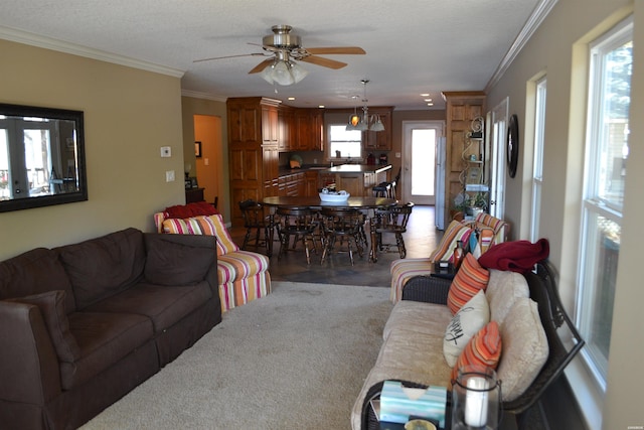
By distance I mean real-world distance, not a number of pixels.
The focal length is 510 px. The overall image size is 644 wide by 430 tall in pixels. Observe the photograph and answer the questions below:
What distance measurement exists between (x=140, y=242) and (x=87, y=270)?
667 millimetres

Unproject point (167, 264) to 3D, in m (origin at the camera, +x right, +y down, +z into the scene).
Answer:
(-1.26, 0.40, 4.16)

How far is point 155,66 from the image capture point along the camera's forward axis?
17.0 feet

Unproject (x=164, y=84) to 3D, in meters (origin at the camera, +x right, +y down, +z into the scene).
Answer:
(-1.67, -1.39, 5.43)

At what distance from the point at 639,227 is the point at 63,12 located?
3340 mm

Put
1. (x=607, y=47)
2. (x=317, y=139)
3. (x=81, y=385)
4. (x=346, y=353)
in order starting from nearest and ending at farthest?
(x=607, y=47), (x=81, y=385), (x=346, y=353), (x=317, y=139)

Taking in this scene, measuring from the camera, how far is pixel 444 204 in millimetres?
8719

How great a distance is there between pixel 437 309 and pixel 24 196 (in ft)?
9.92

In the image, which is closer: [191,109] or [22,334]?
[22,334]

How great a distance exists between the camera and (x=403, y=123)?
12156 mm

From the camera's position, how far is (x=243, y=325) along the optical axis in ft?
14.2

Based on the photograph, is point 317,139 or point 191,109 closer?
point 191,109

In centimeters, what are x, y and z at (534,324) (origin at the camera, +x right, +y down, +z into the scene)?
(85, 44, 204)

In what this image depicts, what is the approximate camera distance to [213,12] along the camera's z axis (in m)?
3.25

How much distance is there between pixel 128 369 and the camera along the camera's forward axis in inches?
124

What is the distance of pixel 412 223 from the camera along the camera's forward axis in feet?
31.9

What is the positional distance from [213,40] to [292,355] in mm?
2516

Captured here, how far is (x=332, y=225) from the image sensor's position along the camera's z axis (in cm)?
690

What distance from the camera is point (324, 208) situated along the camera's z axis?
6.50 m

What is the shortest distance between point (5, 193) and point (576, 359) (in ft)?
12.1

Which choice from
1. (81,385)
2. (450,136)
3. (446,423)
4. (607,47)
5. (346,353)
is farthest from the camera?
(450,136)

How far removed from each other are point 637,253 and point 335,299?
3.63 meters

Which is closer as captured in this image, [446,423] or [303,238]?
[446,423]
